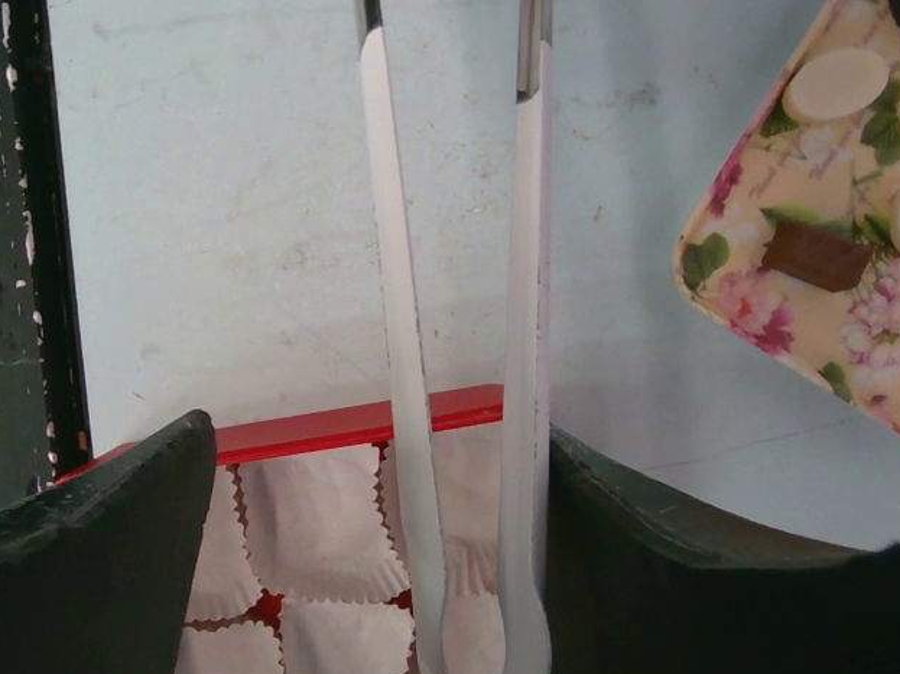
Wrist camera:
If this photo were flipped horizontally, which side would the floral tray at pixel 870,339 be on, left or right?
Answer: left
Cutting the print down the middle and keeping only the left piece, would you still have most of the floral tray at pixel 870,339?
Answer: no
